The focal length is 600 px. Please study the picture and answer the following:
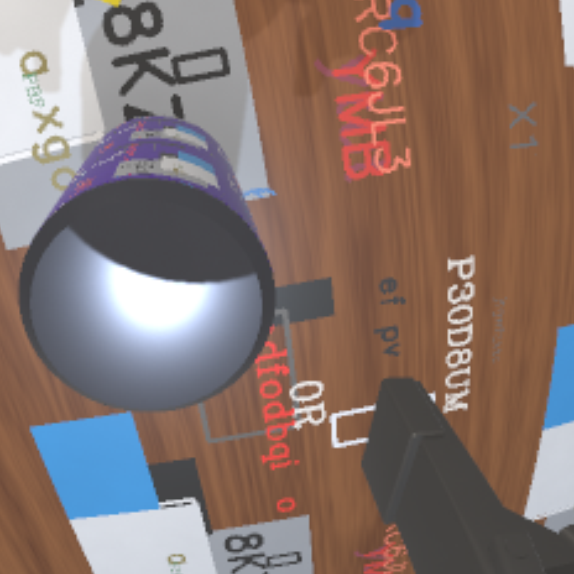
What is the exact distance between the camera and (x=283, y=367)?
11.83 inches

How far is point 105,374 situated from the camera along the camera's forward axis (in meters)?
0.15

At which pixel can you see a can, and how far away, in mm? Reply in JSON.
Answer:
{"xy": [149, 273], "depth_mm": 139}

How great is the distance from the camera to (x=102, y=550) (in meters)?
0.34

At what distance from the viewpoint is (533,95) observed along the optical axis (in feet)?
0.87

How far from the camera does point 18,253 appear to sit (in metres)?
0.25

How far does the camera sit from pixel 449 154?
0.883 ft

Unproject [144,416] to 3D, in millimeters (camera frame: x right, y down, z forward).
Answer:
(-73, 68, 300)

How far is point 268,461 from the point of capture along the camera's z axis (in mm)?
325

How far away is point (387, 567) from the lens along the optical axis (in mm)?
384
